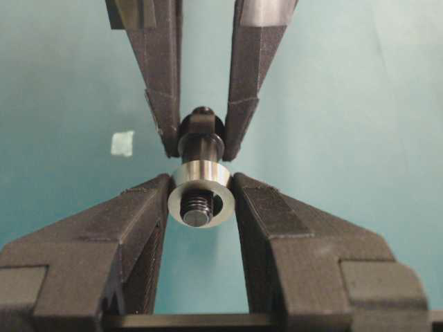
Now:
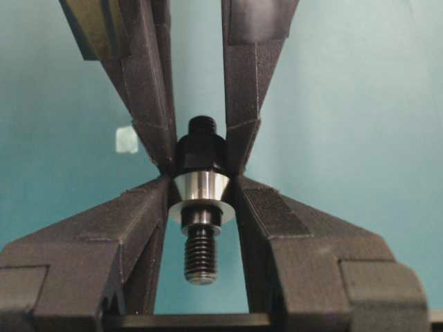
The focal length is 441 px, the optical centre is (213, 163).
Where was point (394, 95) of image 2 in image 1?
[365, 131]
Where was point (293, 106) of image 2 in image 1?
[274, 131]
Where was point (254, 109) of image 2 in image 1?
[255, 87]
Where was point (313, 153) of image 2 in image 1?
[291, 174]
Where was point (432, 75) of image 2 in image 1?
[400, 116]
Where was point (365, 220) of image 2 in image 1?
hidden
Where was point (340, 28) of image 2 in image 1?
[321, 68]
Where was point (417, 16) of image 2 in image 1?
[388, 65]
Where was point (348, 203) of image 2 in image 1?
hidden
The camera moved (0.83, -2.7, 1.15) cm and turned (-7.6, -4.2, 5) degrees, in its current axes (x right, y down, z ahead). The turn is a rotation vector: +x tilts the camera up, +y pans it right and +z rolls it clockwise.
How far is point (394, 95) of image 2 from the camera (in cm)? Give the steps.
In image 1: (365, 131)
Lens distortion: small
With the camera's turn undone = (365, 131) rotated by (7.6, 4.2, -5) degrees = (400, 54)
Disparity in y = 54 - 95 = -41 px
Pixels from centre = 54 - 163 = -109 px
Depth = (focal length × move down - pixels from centre × move ahead) / disparity = (441 × (-2.7) - (-109) × 1.15) / (-41) = (-1190.7 - (-125.35)) / (-41) = -1065.35 / (-41) = 26.0 cm
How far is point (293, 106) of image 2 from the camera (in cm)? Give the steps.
In image 1: (274, 131)
Lens distortion: small
With the camera's turn undone = (274, 131) rotated by (7.6, 4.2, -5) degrees = (303, 64)
Disparity in y = 64 - 106 = -42 px
Pixels from centre = 64 - 163 = -99 px
Depth = (focal length × move down - pixels from centre × move ahead) / disparity = (441 × (-2.7) - (-99) × 1.15) / (-42) = (-1190.7 - (-113.85)) / (-42) = -1076.85 / (-42) = 25.6 cm
